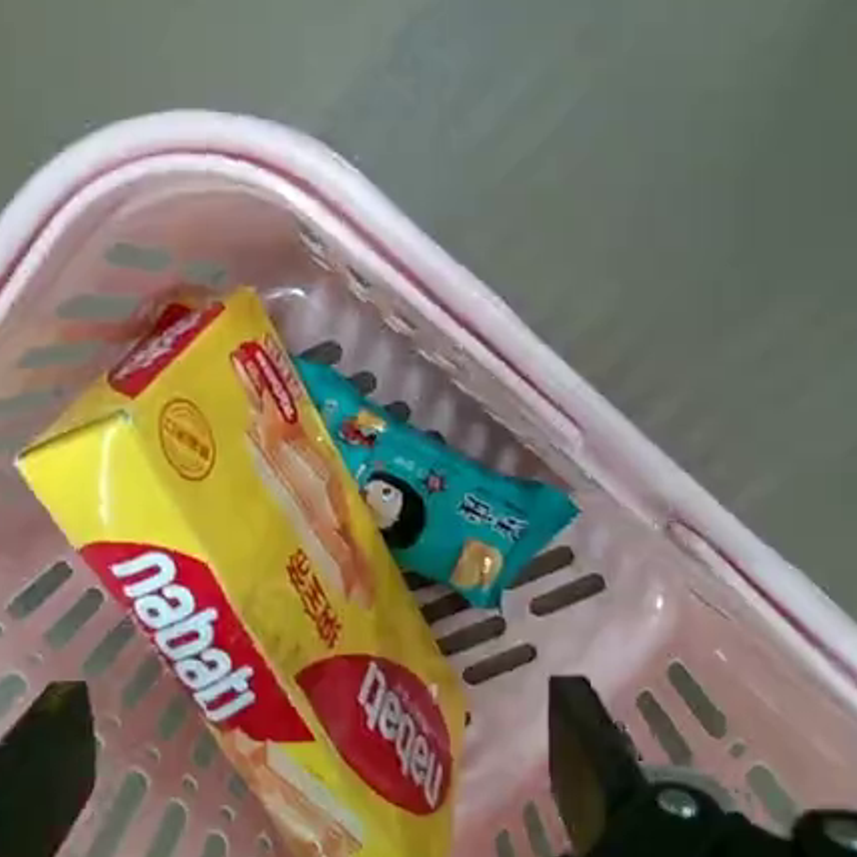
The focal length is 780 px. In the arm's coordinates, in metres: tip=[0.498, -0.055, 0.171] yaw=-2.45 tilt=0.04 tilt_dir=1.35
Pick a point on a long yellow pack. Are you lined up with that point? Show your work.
Long yellow pack: pixel (277, 609)
Spot straight below the gripper: (354, 524)
Offset right in the image ≈ -0.020 m
Offset up in the image ≈ -0.010 m
Image right, in the arm's axes = (cos(yaw), sin(yaw)) = (cos(-2.45), sin(-2.45)) = (-0.770, -0.638)
Image up, in the arm's axes = (-sin(yaw), cos(yaw)) = (0.638, -0.770)
Move = offset right × image right + offset up × image up = -0.020 × (-0.770, -0.638) + (-0.010) × (0.638, -0.770) = (0.009, 0.020) m
New position = tip + move = (0.498, -0.055) + (0.009, 0.020) = (0.507, -0.035) m
Length of the move = √(0.009² + 0.020²) = 0.022 m
Lined up (within 0.02 m)? 0.022 ≥ 0.02, so no
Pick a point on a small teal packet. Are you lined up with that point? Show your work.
Small teal packet: pixel (427, 497)
Spot straight below the gripper: (354, 524)
Offset right in the image ≈ 0.026 m
Offset up in the image ≈ 0.006 m
Image right, in the arm's axes = (cos(yaw), sin(yaw)) = (cos(-2.45), sin(-2.45)) = (-0.770, -0.638)
Image up, in the arm's axes = (-sin(yaw), cos(yaw)) = (0.638, -0.770)
Move = offset right × image right + offset up × image up = 0.026 × (-0.770, -0.638) + 0.006 × (0.638, -0.770) = (-0.016, -0.021) m
New position = tip + move = (0.498, -0.055) + (-0.016, -0.021) = (0.482, -0.076) m
Length of the move = √((-0.016)² + (-0.021)²) = 0.026 m
Lined up (within 0.02 m)? 0.026 ≥ 0.02, so no
